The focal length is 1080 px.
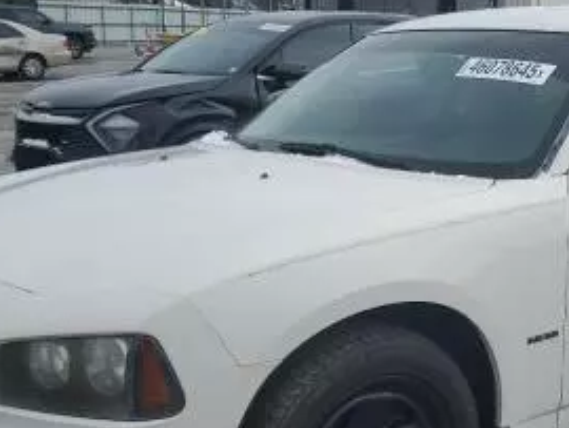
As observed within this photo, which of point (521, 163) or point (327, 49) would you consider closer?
point (521, 163)

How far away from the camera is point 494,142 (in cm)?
342

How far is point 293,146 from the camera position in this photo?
3.82 meters

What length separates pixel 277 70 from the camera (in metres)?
9.00

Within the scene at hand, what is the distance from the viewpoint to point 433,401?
295 centimetres

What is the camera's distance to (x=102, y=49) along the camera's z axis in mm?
43755

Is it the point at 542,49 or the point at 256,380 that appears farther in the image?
the point at 542,49

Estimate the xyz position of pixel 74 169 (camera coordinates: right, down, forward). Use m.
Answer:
(-0.70, -0.15, 3.79)

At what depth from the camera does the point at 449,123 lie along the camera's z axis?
3.59 m

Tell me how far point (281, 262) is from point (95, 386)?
53cm

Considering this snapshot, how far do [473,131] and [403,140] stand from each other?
0.78 feet

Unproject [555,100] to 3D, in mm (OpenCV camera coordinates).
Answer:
(875, -370, 3465)

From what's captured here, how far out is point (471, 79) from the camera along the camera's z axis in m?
3.73

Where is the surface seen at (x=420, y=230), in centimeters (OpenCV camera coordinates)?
(37, 4, 291)

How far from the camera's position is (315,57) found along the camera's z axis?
9.17m

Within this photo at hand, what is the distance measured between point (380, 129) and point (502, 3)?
27855mm

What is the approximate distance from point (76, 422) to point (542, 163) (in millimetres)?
1591

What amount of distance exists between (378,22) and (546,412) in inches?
267

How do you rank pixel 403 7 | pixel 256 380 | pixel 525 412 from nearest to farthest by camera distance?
pixel 256 380
pixel 525 412
pixel 403 7

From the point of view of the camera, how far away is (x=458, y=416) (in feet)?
9.82

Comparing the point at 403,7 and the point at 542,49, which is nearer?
the point at 542,49

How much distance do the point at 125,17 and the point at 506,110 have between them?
46.2 metres

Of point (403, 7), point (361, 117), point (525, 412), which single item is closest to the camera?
point (525, 412)
